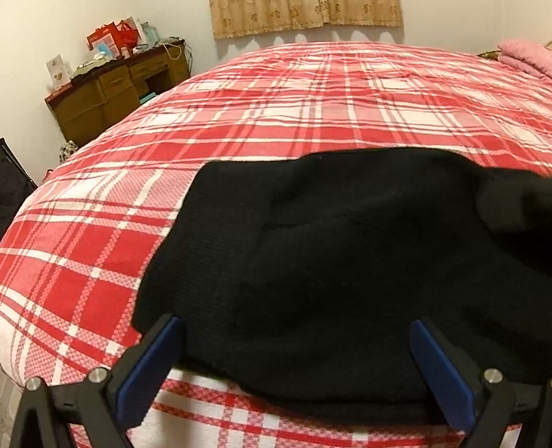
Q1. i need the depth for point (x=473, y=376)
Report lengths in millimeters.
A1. 52 mm.

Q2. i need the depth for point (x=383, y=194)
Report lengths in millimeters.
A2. 118 mm.

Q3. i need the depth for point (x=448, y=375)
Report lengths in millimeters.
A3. 60 mm.

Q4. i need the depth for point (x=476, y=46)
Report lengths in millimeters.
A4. 1407 mm.

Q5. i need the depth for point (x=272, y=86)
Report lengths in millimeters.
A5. 399 mm.

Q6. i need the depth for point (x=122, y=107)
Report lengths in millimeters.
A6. 1396 mm.

